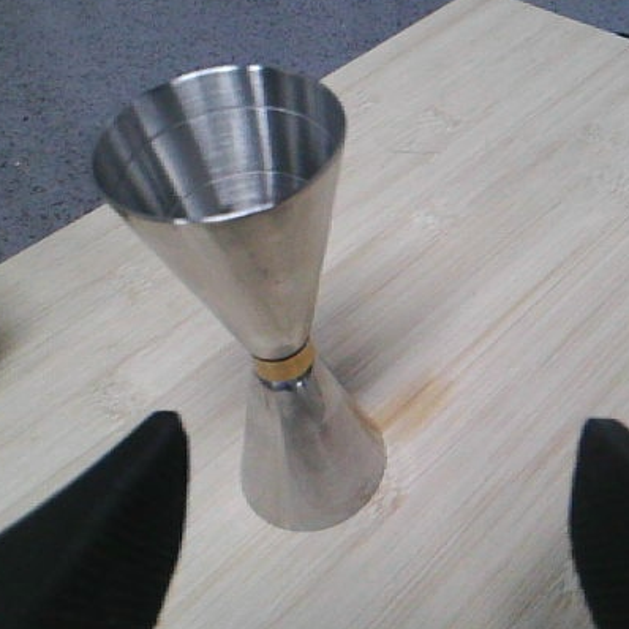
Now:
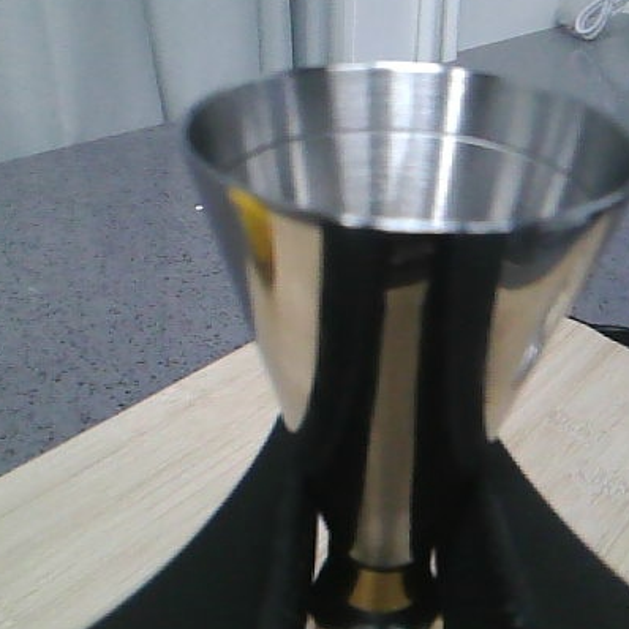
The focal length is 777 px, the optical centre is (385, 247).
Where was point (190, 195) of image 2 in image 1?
out of view
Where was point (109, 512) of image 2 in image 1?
hidden
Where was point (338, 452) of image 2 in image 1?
on the gripper
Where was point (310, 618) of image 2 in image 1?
on the gripper
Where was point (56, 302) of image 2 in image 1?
[164, 49]
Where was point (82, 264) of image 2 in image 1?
[184, 12]
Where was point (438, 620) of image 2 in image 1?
on the gripper
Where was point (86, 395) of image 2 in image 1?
hidden
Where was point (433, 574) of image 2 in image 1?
on the gripper
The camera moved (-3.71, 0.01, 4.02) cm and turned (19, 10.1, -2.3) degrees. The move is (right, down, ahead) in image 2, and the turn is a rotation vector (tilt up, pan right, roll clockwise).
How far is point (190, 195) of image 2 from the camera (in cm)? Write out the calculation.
Match in image 1: out of view, so can't triangulate
Estimated depth ≈ 51.2 cm
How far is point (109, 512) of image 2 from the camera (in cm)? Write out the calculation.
Match in image 1: hidden, so can't triangulate
Estimated depth ≈ 23.7 cm
